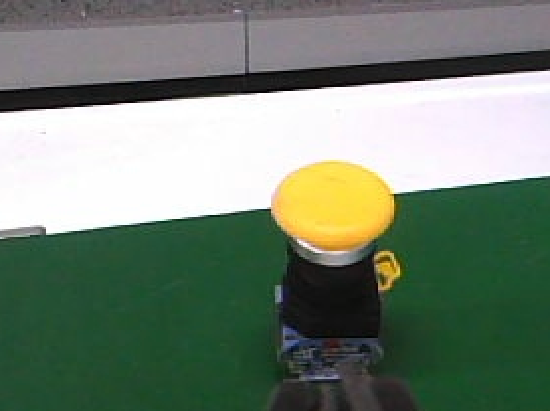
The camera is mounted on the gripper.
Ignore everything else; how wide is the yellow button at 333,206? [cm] 3.8 cm
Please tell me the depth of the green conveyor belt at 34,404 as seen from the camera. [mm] 328 mm
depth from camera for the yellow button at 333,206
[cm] 30.1 cm
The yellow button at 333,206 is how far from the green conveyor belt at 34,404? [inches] 4.9 in
